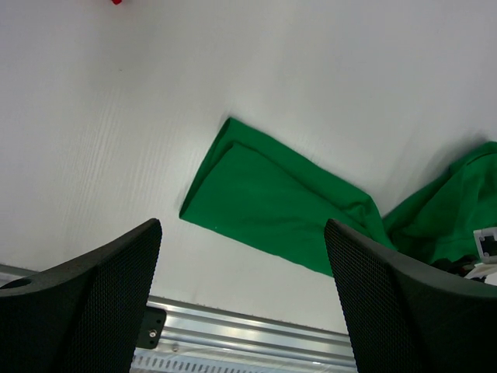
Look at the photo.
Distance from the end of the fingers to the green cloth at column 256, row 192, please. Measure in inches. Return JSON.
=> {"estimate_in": 10.7}
